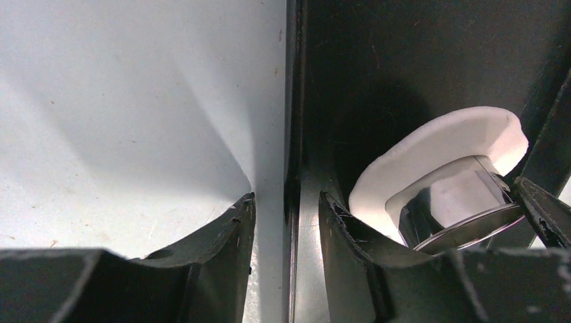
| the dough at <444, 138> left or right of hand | right |
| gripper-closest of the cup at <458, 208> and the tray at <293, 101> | the tray |
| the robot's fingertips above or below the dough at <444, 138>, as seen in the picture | below |
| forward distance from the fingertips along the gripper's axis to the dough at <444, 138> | 0.6 inches |
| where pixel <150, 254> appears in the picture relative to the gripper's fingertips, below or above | below |
